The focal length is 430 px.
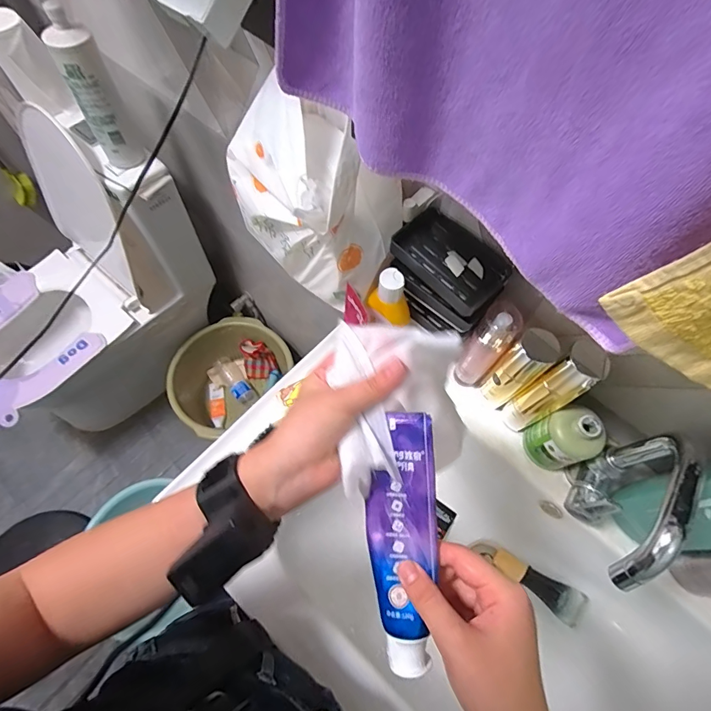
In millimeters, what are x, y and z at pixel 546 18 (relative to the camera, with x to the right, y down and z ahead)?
(91, -160, 202)

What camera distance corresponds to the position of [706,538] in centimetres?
43.4

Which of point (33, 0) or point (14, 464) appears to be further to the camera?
point (14, 464)

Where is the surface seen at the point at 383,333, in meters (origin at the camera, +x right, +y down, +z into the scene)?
(0.021, -0.016, 0.315)

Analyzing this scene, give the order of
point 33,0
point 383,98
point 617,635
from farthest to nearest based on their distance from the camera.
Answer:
point 33,0 → point 617,635 → point 383,98

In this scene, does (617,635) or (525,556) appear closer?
(617,635)

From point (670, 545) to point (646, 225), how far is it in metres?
0.283

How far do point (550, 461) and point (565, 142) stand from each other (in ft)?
1.445

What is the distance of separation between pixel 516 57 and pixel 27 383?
1.241m

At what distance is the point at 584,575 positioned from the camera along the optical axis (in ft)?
2.007

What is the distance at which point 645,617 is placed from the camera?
21.29 inches

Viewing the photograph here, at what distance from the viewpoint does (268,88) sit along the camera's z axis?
0.445 metres

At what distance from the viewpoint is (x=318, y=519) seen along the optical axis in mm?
622

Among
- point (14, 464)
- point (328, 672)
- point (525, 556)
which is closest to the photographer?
point (328, 672)

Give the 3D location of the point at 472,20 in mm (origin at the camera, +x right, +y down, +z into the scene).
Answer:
(64, -182, 230)

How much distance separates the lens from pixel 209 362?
4.743ft

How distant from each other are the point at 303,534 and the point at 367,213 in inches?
17.53

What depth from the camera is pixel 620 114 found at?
0.659 feet

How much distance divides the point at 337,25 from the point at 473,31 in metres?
0.105

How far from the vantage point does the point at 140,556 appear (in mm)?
291

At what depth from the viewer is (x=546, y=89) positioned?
222 millimetres

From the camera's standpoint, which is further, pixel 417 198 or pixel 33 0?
pixel 33 0

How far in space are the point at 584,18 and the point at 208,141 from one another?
85.2 cm
